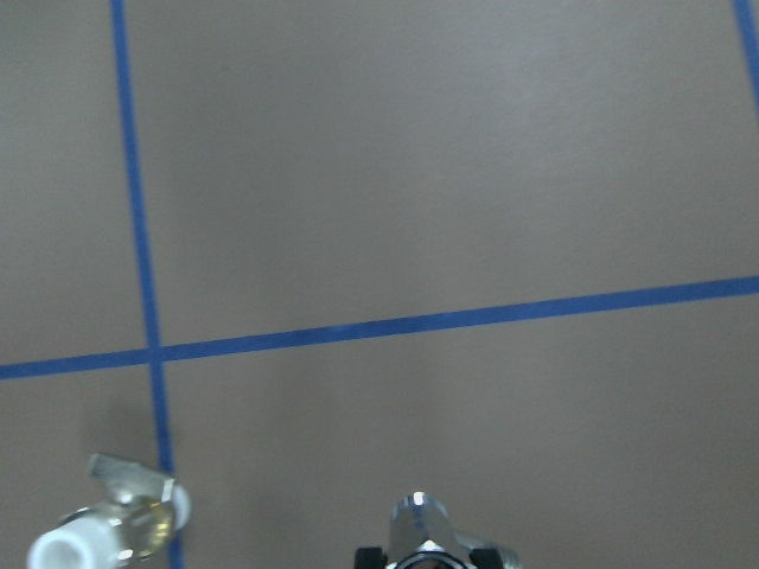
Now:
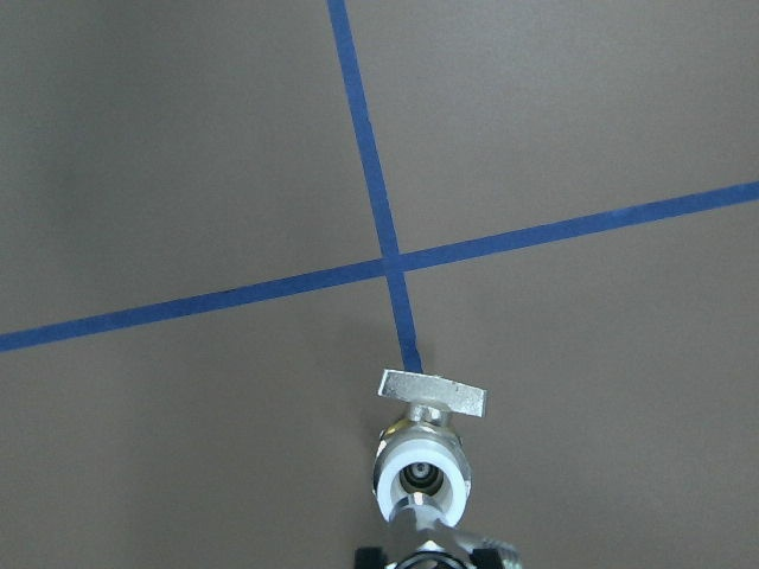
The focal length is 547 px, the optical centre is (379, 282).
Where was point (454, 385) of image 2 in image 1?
[145, 473]
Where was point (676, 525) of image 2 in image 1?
out of view
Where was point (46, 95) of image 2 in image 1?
out of view
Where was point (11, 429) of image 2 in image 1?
out of view
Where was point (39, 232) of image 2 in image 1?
out of view
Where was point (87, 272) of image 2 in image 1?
out of view
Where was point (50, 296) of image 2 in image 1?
out of view
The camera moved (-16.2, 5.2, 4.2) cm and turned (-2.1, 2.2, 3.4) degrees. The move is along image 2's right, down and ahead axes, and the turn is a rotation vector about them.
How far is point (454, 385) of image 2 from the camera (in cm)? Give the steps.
Match in image 1: (145, 473)
Lens distortion: small
Without the rotation = (145, 473) rotated by (2.1, -2.2, -3.4) degrees = (134, 468)
Parallax in x = 134 - 454 = -320 px
Pixels from centre = 134 - 379 = -245 px
Depth = (focal length × move right - pixels from centre × move ahead) / parallax = (547 × (-16.2) - (-245) × 4.2) / (-320) = (-8861.4 - (-1029)) / (-320) = -7832.4 / (-320) = 24.5 cm
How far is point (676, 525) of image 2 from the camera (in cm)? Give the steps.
Match in image 1: out of view, so can't triangulate
Estimated depth ≈ 28.5 cm
